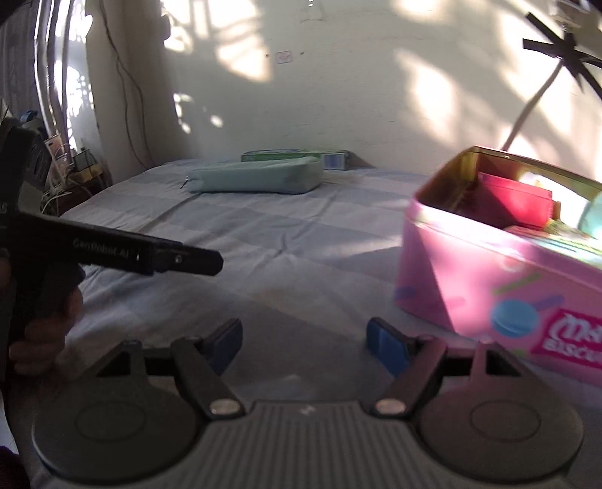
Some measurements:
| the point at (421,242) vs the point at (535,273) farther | the point at (421,242) |
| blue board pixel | no blue board in this image |
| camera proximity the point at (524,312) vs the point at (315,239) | the point at (524,312) |
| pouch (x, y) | (260,179) |
